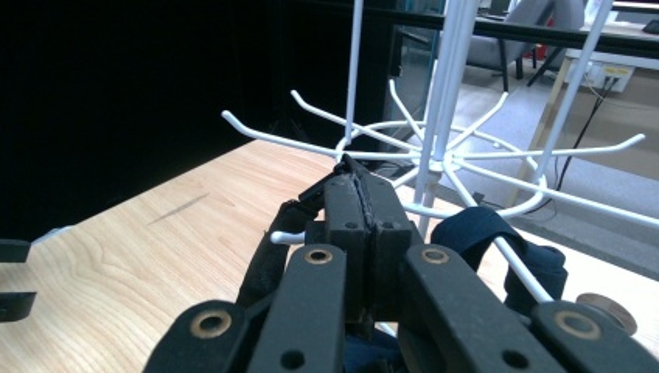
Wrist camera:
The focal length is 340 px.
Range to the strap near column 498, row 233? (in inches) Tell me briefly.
From the viewpoint of this photo, the strap near column 498, row 233 is 4.5 in away.
